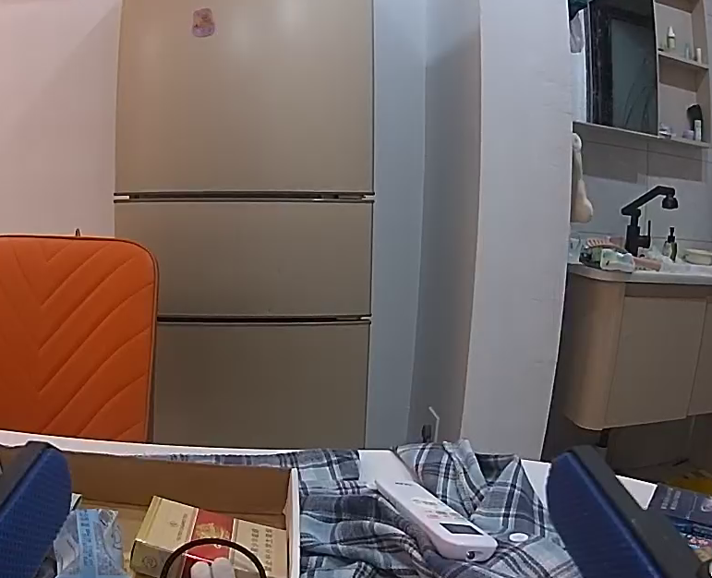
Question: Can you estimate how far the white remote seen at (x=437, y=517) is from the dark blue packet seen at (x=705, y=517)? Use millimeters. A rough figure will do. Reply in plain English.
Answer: Measured in 3D, the distance from the dark blue packet seen at (x=705, y=517) to the white remote seen at (x=437, y=517) is 218 millimeters.

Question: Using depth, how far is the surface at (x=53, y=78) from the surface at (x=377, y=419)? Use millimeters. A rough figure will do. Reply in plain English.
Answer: Going straight from the surface at (x=53, y=78) to the surface at (x=377, y=419) covers 1476 millimeters.

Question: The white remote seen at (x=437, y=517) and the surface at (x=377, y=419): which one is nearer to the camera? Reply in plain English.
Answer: Looking at the white remote seen at (x=437, y=517) and the surface at (x=377, y=419), the camera sits closer to the white remote seen at (x=437, y=517).

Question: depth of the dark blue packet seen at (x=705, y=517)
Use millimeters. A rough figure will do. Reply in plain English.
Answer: The range from the camera to the dark blue packet seen at (x=705, y=517) is 352 millimeters.

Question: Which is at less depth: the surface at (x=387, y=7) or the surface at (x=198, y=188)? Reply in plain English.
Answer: Measured from the camera, the closer of the surface at (x=387, y=7) and the surface at (x=198, y=188) is the surface at (x=198, y=188).

